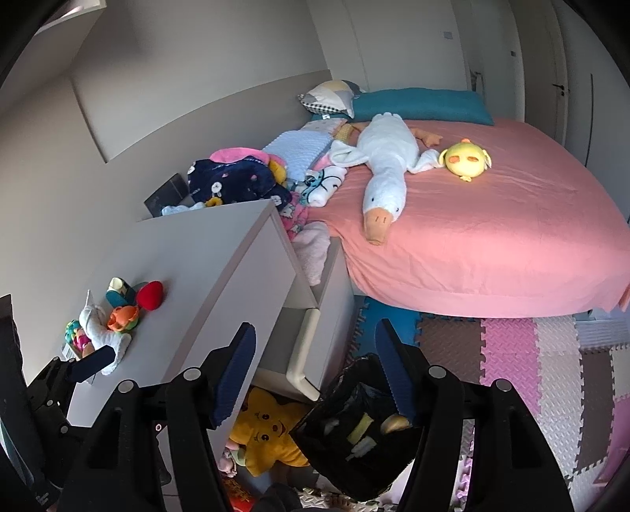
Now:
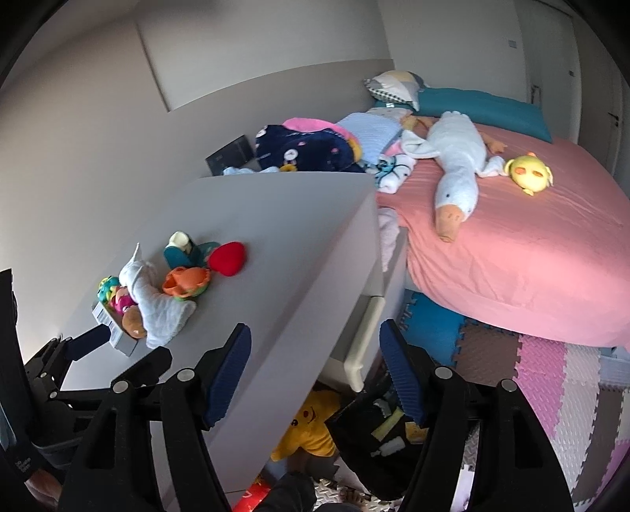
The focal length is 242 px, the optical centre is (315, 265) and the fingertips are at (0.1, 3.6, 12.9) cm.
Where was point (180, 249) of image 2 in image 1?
[117, 292]
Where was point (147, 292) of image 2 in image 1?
[97, 330]
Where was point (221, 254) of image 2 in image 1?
[144, 292]
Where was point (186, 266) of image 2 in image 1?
[123, 305]
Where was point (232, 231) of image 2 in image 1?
[157, 270]
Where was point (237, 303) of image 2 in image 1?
[159, 331]
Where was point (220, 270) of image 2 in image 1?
[145, 306]
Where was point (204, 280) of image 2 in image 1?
[133, 315]
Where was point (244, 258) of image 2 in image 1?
[163, 294]
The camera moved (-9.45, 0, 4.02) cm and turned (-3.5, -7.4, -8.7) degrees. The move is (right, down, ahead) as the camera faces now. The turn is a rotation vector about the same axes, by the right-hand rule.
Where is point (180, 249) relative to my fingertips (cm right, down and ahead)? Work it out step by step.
In image 1: (117, 292)
Lens distortion: too large to triangulate
Depth by eye: about 27.1 cm
Right of the camera: about -17.0 cm
Down from the camera: about -2.0 cm
From the fingertips = (right, down, depth) - fingertips = (-17.0, -2.0, 27.1) - (0.1, 3.6, 12.9) = (-17.1, -5.6, 14.2) cm
Is that point where the fingertips would close? no
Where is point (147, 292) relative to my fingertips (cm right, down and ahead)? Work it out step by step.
In image 1: (97, 330)
Lens distortion: too large to triangulate
Depth by eye: about 23.8 cm
Right of the camera: about -20.1 cm
Down from the camera: about 3.3 cm
From the fingertips = (right, down, depth) - fingertips = (-20.1, 3.3, 23.8) - (0.1, 3.6, 12.9) = (-20.2, -0.3, 10.9) cm
Is that point where the fingertips would close? no
